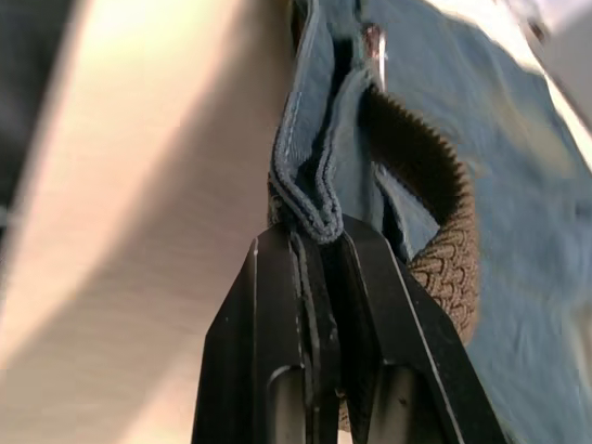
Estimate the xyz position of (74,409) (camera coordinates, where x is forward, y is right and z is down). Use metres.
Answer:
(0.113, -0.060, 0.051)

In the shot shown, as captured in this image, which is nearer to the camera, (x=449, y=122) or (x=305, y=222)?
(x=305, y=222)

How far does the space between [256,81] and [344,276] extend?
17.0 centimetres

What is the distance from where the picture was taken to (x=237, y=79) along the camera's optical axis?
0.691 ft

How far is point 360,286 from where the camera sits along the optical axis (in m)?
0.067

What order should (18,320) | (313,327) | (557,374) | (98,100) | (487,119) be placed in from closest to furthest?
1. (313,327)
2. (18,320)
3. (98,100)
4. (557,374)
5. (487,119)

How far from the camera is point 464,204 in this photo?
0.121 metres

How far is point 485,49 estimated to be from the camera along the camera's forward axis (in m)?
0.456

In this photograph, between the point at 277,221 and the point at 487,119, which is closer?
the point at 277,221

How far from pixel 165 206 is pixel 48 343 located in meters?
0.060

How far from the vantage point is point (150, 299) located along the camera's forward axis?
13.7 cm

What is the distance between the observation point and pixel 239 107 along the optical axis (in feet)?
0.659

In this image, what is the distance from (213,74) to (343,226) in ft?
0.500

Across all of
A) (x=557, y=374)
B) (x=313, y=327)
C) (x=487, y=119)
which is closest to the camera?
(x=313, y=327)

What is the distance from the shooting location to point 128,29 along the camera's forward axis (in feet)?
0.623

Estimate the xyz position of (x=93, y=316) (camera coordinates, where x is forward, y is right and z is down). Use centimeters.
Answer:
(12.6, -6.1, 2.9)

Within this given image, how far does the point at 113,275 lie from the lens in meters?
0.135

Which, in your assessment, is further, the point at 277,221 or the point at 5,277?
the point at 5,277

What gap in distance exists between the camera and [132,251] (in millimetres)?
142

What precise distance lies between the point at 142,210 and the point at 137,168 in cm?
1.8

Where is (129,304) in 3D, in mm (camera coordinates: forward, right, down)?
(133, -53, 26)

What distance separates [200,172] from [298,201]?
9.8 cm

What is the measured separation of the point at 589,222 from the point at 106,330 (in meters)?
0.463
